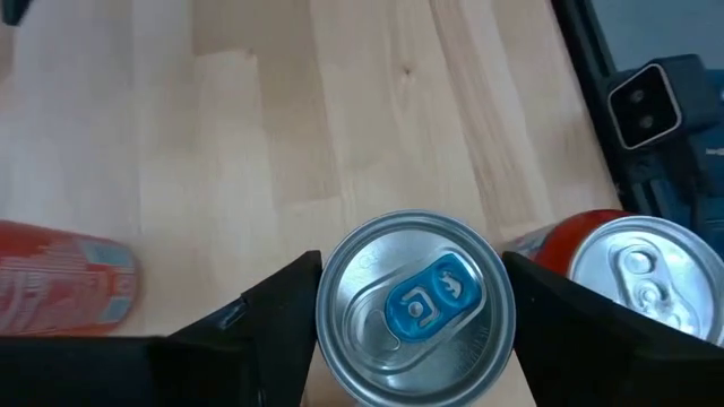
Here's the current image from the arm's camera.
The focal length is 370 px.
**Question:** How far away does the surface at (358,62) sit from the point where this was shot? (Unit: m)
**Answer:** Approx. 0.278 m

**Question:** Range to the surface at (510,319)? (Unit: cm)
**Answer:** Approx. 9.0 cm

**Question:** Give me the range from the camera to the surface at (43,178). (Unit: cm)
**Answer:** Approx. 26.0 cm

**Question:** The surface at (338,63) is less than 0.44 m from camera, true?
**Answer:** Yes

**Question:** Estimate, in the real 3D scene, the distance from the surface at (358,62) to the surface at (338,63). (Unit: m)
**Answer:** Approx. 0.015 m

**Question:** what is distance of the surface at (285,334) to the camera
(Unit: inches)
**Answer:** Approx. 2.9 in

